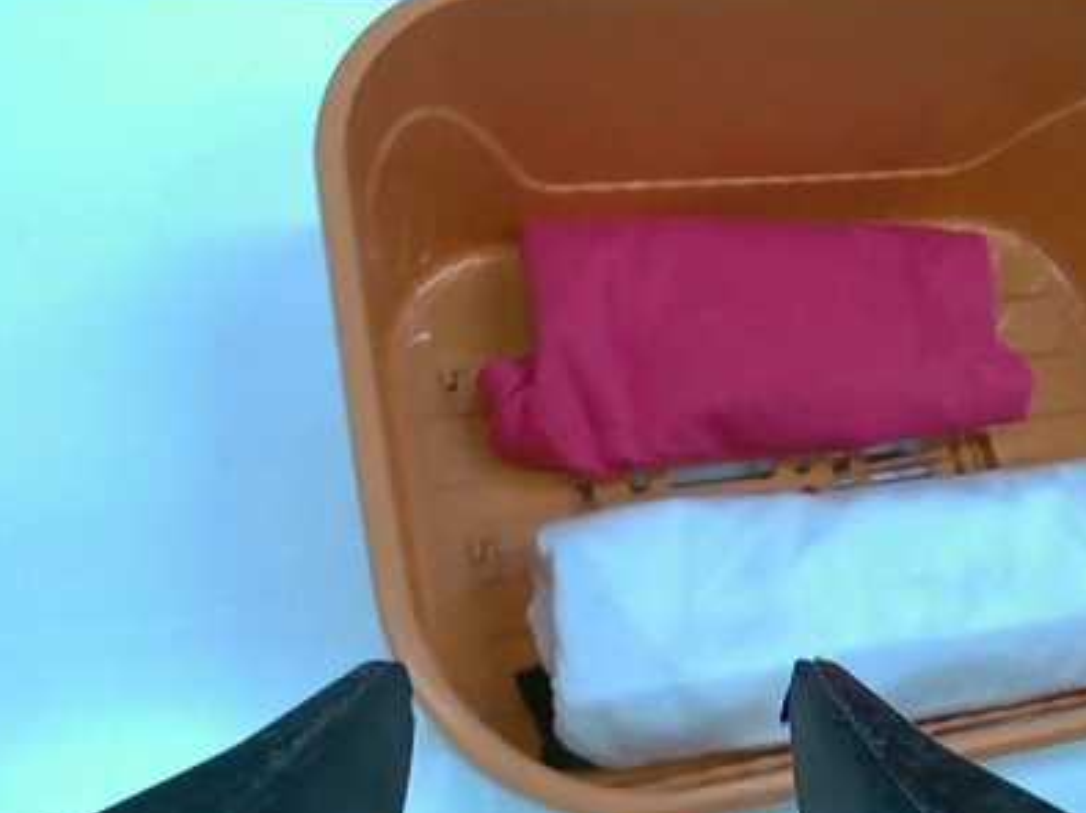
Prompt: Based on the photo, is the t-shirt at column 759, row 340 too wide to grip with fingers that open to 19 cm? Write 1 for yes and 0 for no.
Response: 0

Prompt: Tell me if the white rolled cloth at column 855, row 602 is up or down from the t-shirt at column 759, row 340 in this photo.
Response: Down

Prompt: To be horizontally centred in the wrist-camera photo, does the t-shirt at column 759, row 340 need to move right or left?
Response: Left

